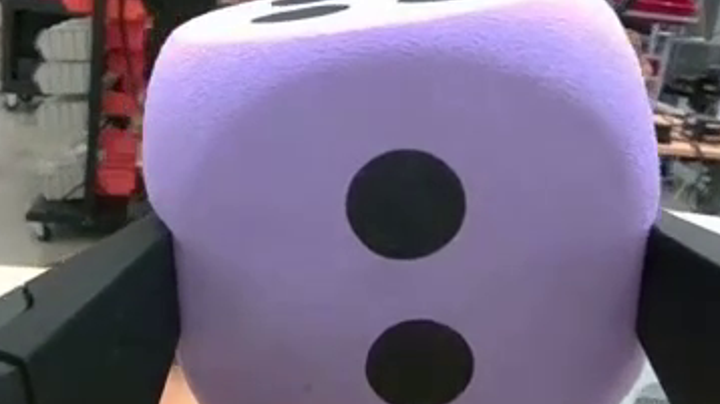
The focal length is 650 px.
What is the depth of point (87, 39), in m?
2.554
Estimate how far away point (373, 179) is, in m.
0.089
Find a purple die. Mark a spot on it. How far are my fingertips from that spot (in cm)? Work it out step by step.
Where the fingertips would meet: pixel (401, 232), depth ≈ 10.9 cm
Purple die: pixel (401, 153), depth ≈ 8.8 cm
Ahead = object depth - fingertip depth = 8.8 - 10.9 = -2.1 cm
Right of the fingertips ≈ -0.2 cm
Down from the fingertips ≈ -1.4 cm
Straight-line distance = √(ahead² + right² + down²) = √((-2.1)² + (-0.2)² + (-1.4)²) = 2.5 cm
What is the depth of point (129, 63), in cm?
252.5
